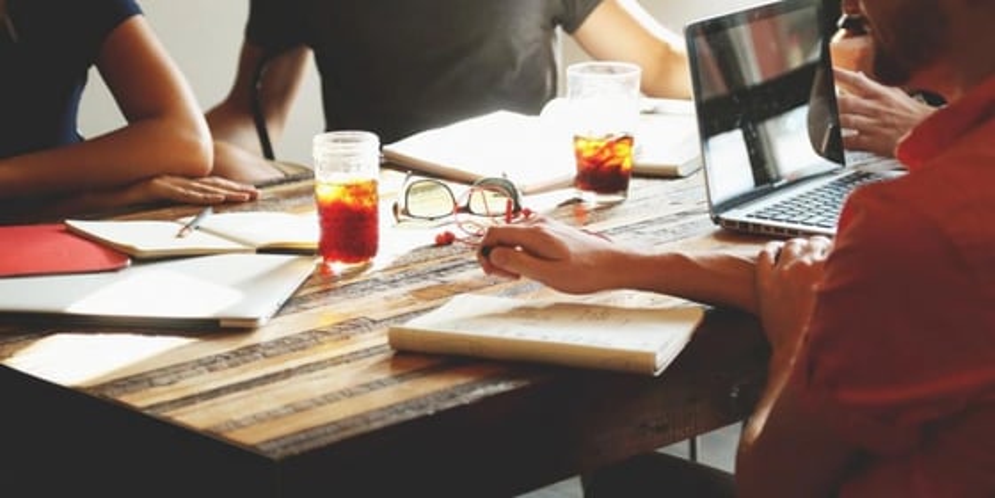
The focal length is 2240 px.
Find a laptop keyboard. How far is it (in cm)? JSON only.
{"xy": [816, 201], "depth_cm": 234.8}
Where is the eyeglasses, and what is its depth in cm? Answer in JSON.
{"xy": [452, 205], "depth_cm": 237.0}
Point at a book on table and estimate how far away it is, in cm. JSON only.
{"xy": [542, 146], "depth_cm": 258.9}
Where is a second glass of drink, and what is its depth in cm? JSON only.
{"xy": [603, 127], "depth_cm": 239.6}
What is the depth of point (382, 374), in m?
1.895
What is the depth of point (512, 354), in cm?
190.4
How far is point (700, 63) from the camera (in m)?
2.292
